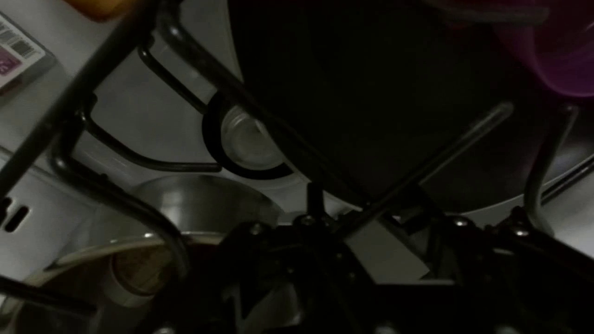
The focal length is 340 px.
Question: Estimate how far from the lens the spot at (402, 129) is. (in centimeters) Just the number.
Answer: 21.6

Question: The spot at (402, 129) to the spot at (443, 185), how far? (in centimeters) Just the number.
Answer: 4.8

Question: Give the 3D distance separating the spot at (445, 208) and the spot at (362, 158). (in centimeters) Just the number.
Answer: 6.7

Question: Tell me the distance from the viewpoint to the spot at (445, 208). (in centimeters) Just the number.
Answer: 22.5

Question: Can you tell if the spot at (443, 185) is more than 40 cm away from the camera? Write 1 for yes and 0 for no.
Answer: 0

Question: Could you estimate how far the spot at (164, 88) is from the camera? (in centimeters) Just the number.
Answer: 23.5

Question: Give me the direct distance from the spot at (444, 121) to the spot at (164, 88). (in centimeters) Just the number.
Answer: 18.8

